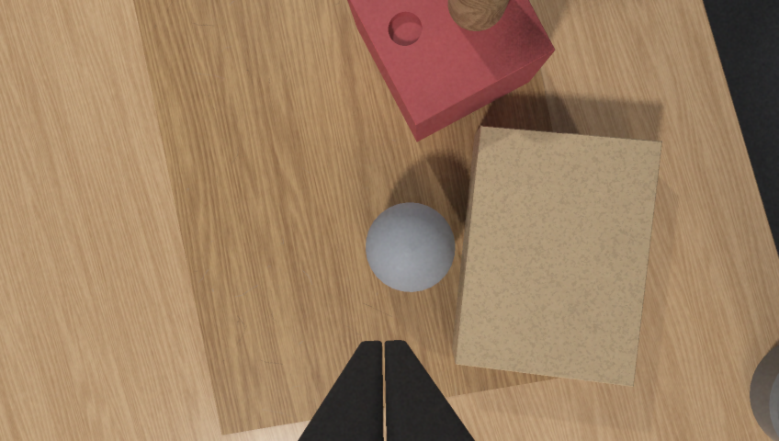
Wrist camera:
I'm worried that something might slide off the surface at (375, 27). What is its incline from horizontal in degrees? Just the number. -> 0
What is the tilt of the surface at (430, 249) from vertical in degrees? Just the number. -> 64
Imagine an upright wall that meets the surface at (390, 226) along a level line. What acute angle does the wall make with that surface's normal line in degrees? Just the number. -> 39
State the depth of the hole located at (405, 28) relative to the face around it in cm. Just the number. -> 0.5
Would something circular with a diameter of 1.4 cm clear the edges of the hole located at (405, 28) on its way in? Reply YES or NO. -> YES
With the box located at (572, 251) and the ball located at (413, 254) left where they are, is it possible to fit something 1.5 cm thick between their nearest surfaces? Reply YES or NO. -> NO
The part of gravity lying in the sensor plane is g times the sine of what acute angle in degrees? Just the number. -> 4
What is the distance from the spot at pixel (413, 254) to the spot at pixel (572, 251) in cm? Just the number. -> 11.2
